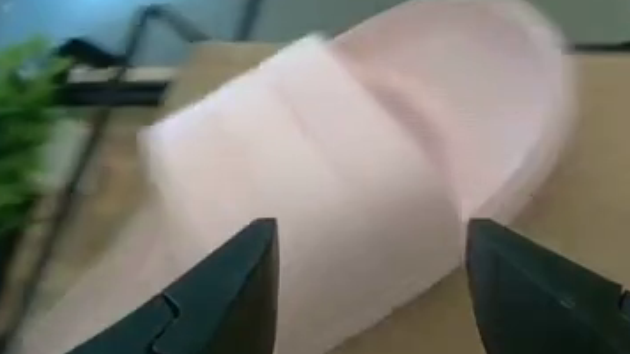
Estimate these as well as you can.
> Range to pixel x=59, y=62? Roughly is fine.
49 centimeters
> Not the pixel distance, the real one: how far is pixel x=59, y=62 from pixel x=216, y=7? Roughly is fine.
156 centimeters
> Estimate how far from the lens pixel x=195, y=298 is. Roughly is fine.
7 centimeters
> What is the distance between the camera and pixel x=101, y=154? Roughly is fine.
54 centimeters
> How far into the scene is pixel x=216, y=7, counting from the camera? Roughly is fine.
197 centimeters
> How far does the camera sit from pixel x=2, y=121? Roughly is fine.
46 centimeters
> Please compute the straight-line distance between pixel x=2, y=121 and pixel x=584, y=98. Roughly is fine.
43 centimeters
